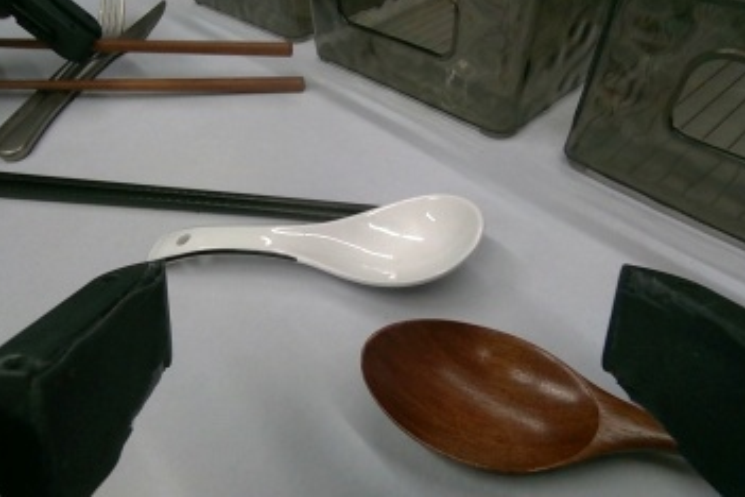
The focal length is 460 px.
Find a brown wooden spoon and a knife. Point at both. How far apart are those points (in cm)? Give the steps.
Brown wooden spoon: pixel (478, 393), depth ≈ 13.0 cm
Knife: pixel (13, 141), depth ≈ 26.6 cm
Gap across the image ≈ 25.0 cm
Depth gap = 26.6 − 13.0 = 13.6 cm
Distance = √(gap across the image² + depth gap²) = √(25.0² + 13.6²) = 28.5 cm
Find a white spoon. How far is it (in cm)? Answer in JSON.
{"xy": [397, 245], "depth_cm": 17.0}
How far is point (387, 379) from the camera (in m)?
0.130
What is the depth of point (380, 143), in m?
0.232
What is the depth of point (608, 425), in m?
0.119
